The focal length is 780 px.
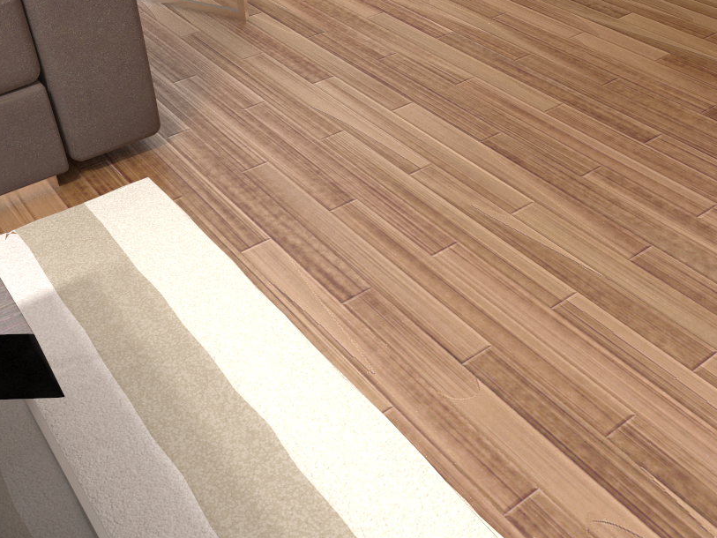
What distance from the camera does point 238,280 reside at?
5.72ft

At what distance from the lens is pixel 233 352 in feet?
5.19

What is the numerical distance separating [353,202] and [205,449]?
792 mm

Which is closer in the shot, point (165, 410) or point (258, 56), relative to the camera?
point (165, 410)

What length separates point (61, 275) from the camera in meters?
1.77

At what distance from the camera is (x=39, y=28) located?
69.8 inches

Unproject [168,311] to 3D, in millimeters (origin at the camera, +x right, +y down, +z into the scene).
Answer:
(-407, 92, 1672)

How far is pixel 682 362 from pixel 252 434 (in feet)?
2.79

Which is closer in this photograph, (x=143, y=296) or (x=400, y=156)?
(x=143, y=296)

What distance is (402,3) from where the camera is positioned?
290 cm

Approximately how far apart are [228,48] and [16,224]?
104 centimetres

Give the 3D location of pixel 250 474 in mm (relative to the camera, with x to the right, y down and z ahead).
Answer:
(-188, 357, 1370)

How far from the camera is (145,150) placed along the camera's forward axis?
2.17m

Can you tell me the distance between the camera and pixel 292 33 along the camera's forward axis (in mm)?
2728

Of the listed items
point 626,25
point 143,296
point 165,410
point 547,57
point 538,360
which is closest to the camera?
point 165,410

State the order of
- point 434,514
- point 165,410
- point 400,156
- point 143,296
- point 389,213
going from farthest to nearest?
point 400,156 → point 389,213 → point 143,296 → point 165,410 → point 434,514

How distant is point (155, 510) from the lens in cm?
132

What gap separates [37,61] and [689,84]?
187 centimetres

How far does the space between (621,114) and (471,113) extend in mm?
432

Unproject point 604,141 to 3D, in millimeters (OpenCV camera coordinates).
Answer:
(680, -353, 2170)

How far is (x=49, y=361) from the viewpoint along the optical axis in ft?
5.15

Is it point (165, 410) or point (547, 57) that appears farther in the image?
point (547, 57)

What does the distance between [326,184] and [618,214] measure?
28.8 inches
